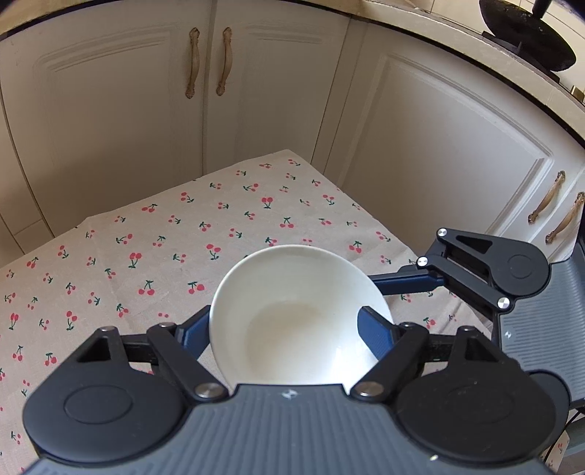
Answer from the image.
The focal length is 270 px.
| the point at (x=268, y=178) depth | 315 mm |
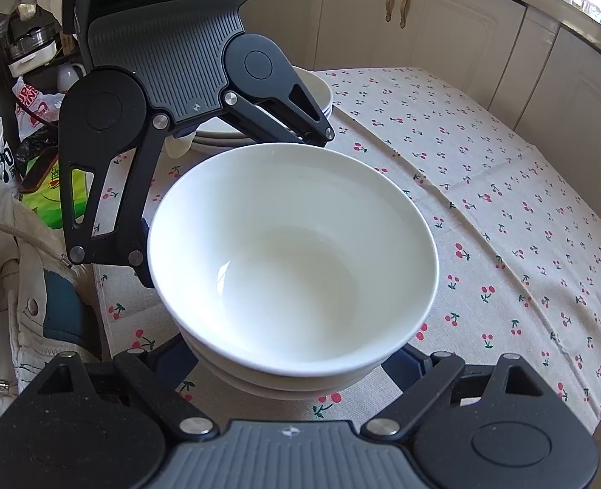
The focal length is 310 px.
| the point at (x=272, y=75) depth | 156 mm |
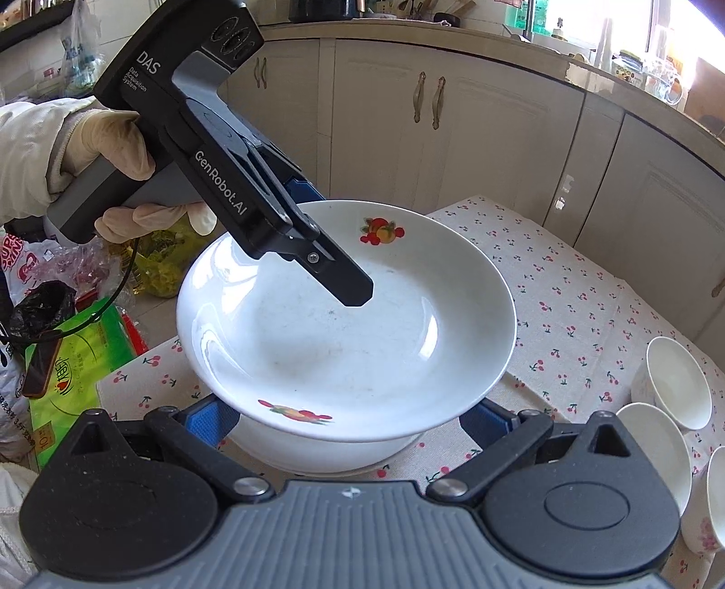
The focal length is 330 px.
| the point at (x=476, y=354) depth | 146 mm |
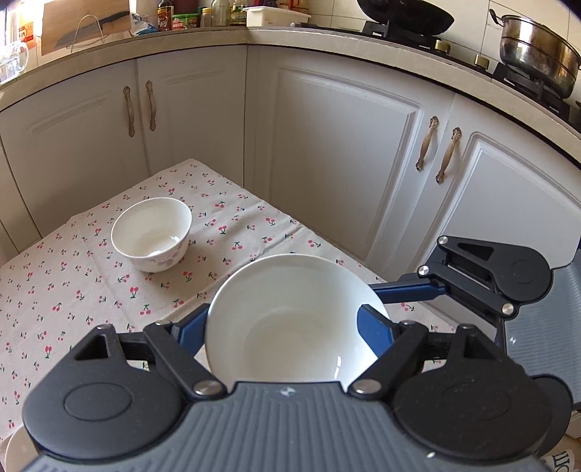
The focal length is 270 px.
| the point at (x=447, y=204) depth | 560 mm |
